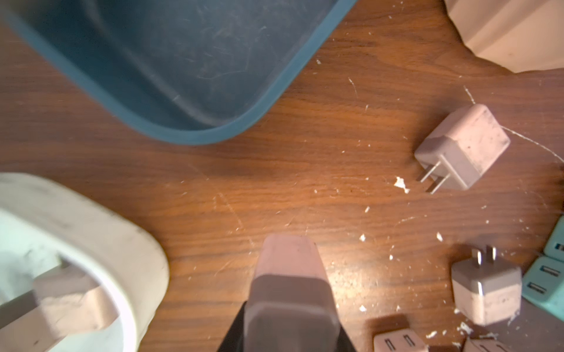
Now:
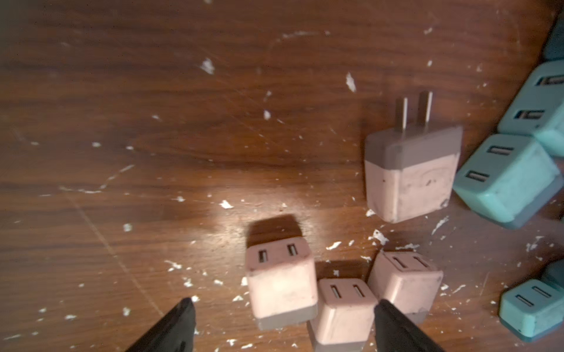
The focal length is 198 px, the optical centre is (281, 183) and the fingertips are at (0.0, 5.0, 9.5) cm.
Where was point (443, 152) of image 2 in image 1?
[511, 283]
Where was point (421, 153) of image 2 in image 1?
[496, 284]
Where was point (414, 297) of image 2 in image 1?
out of view
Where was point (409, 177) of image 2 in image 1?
[490, 298]
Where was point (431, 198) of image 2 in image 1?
[507, 309]
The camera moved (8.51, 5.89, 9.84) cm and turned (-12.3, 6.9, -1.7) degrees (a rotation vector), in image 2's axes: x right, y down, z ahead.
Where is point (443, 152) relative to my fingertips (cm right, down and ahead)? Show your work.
Same point in image 1: (511, 283)
Lens distortion: small, but non-square pixels can throw off triangulation
Depth ≈ 10.2 cm
Right of the camera = (x - centre x) × depth / focal length = (443 - 281) × 10.2 / 198 = 8.3 cm
Down from the camera = (y - centre y) × depth / focal length = (152 - 183) × 10.2 / 198 = -1.6 cm
From the fingertips = (right, down, depth) - fingertips = (8.3, -1.6, 10.2) - (0.0, 5.0, 9.5) = (8.3, -6.6, 0.7) cm
Between the fingers? no
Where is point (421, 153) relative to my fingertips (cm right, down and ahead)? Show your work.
Same point in image 1: (496, 284)
Lens distortion: small, but non-square pixels can throw off triangulation
Depth ≈ 10.0 cm
Right of the camera = (x - centre x) × depth / focal length = (421 - 281) × 10.0 / 198 = 7.1 cm
Down from the camera = (y - centre y) × depth / focal length = (153 - 183) × 10.0 / 198 = -1.5 cm
From the fingertips = (right, down, depth) - fingertips = (7.1, -1.5, 10.0) - (0.0, 5.0, 9.5) = (7.1, -6.5, 0.5) cm
Between the fingers? no
